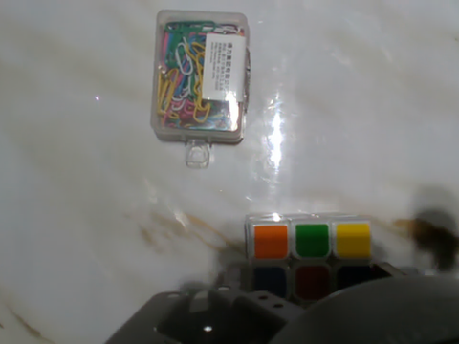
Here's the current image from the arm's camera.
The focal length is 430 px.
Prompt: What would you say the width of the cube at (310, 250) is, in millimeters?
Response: 13 millimeters

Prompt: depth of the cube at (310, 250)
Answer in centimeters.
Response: 17.9 centimeters

